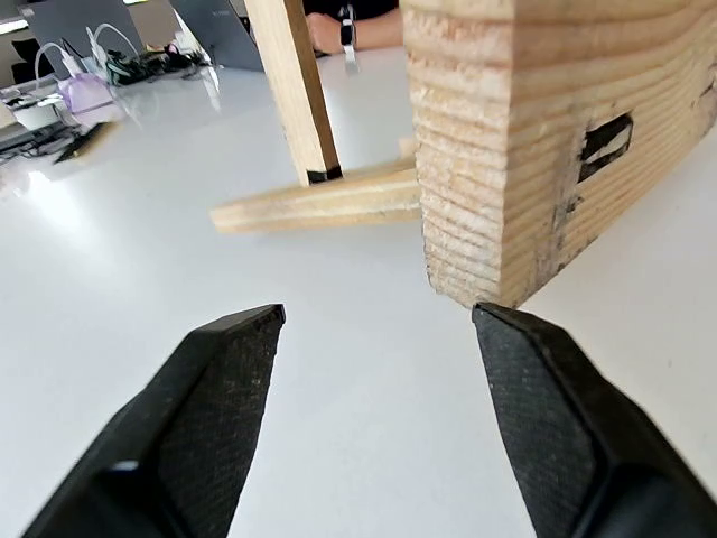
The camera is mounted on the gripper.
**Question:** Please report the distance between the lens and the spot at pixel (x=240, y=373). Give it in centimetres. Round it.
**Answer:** approximately 7 centimetres

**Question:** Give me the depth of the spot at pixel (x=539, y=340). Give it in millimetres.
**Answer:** approximately 67 millimetres

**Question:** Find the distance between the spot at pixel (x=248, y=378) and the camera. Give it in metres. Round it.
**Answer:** approximately 0.08 metres

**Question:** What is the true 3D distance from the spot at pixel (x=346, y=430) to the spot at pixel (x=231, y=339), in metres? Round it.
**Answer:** approximately 0.10 metres

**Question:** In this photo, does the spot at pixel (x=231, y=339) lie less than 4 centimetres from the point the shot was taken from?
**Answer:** nope

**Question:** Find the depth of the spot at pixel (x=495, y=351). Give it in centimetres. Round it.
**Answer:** approximately 9 centimetres

